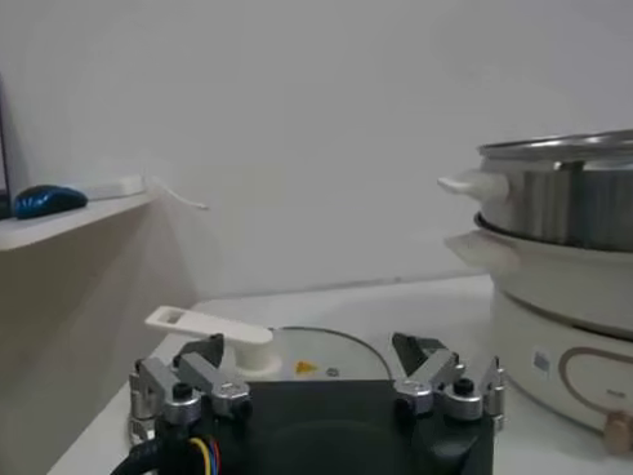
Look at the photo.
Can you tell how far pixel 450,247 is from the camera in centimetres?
39.9 centimeters

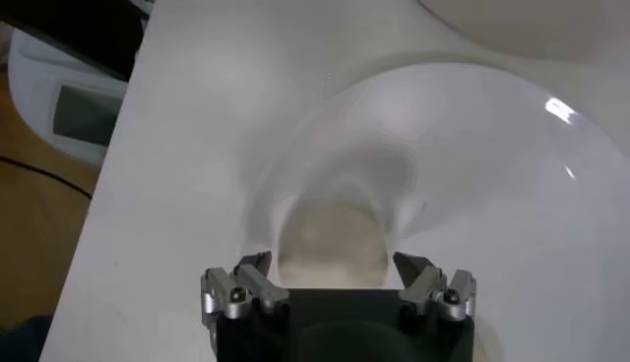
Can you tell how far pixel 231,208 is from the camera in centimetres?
25.9 centimeters

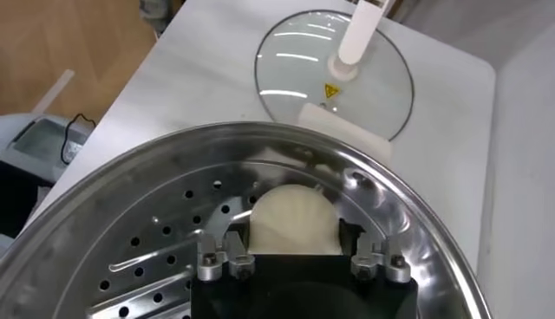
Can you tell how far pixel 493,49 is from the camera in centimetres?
59.9 centimeters

